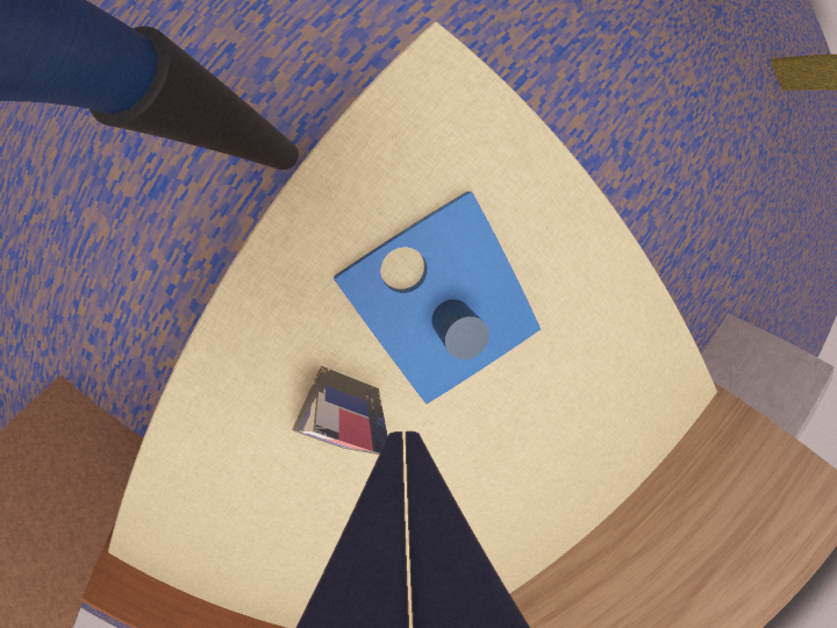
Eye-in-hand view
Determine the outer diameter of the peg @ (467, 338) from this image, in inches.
1.4

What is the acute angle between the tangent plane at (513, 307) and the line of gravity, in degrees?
90

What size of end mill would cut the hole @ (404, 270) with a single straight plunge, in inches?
1.5

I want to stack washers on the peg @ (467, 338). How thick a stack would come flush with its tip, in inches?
1.7

